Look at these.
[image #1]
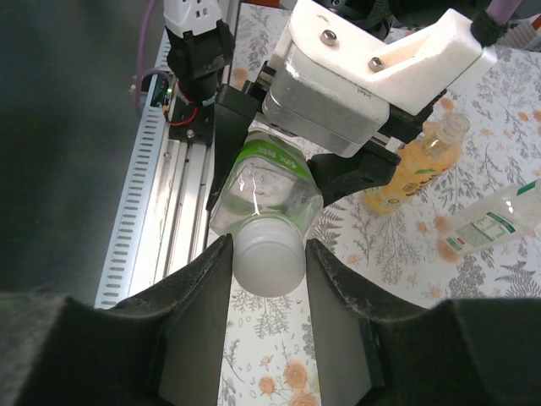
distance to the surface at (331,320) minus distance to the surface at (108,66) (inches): -19
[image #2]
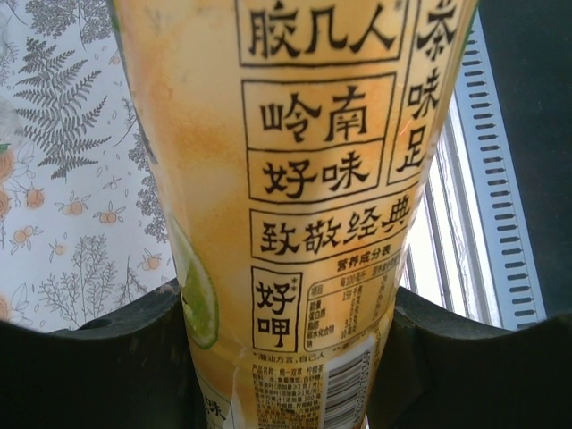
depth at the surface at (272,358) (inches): 3
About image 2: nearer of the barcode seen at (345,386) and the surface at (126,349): surface at (126,349)
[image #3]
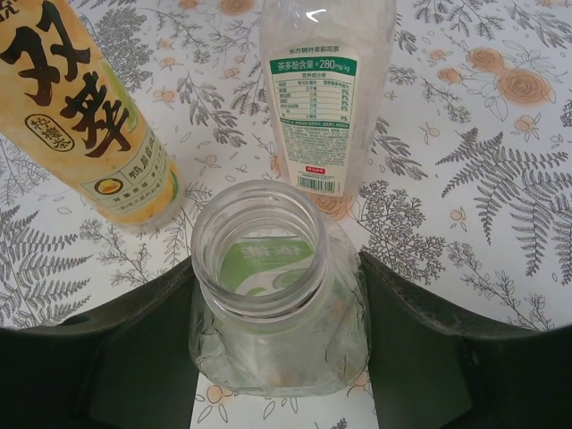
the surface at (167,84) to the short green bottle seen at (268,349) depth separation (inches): 9
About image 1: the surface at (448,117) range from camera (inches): 14
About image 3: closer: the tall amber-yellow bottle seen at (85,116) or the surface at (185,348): surface at (185,348)
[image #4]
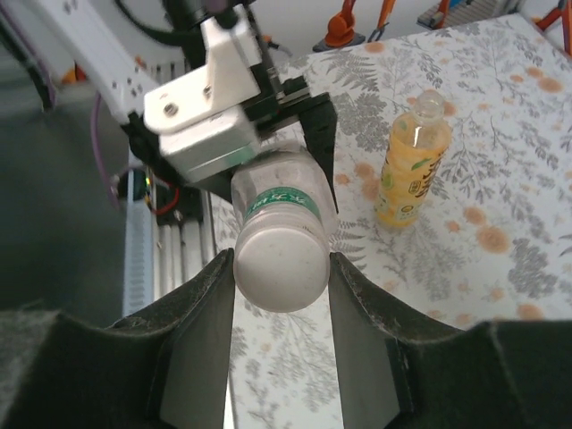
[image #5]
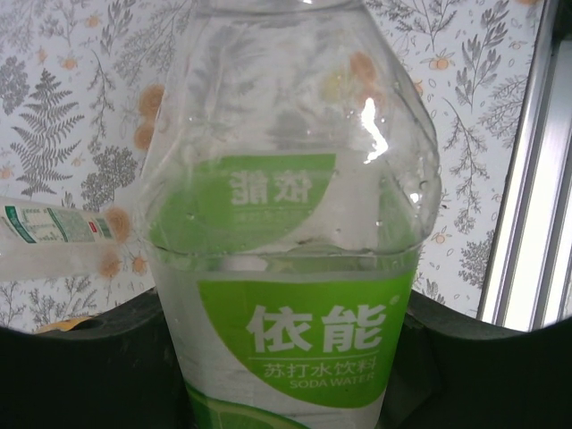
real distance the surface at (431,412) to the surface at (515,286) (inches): 12
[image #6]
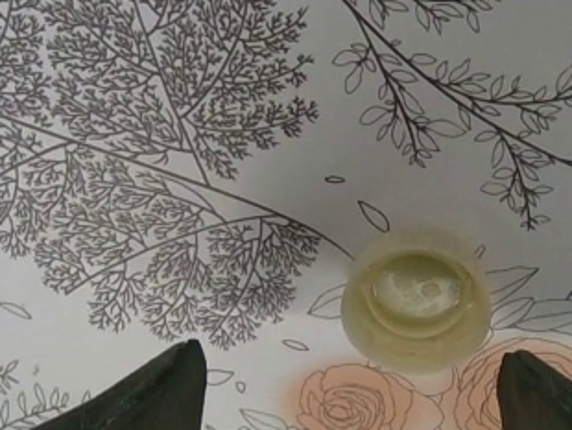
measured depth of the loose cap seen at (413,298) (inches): 6
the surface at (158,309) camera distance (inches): 7
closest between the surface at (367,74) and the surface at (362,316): surface at (367,74)
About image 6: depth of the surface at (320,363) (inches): 7
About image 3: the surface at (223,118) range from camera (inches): 12
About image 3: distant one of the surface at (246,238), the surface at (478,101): surface at (478,101)
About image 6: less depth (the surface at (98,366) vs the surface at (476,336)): surface at (476,336)
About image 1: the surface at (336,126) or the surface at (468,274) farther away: surface at (468,274)
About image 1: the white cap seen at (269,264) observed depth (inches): 5
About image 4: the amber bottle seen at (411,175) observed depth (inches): 15
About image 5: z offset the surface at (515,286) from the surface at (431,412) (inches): 9
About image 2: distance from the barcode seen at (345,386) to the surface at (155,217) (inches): 11
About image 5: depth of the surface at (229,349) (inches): 3
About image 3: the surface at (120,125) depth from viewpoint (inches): 7
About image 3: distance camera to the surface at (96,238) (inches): 10
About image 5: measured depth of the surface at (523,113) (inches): 13
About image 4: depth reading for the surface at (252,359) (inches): 17
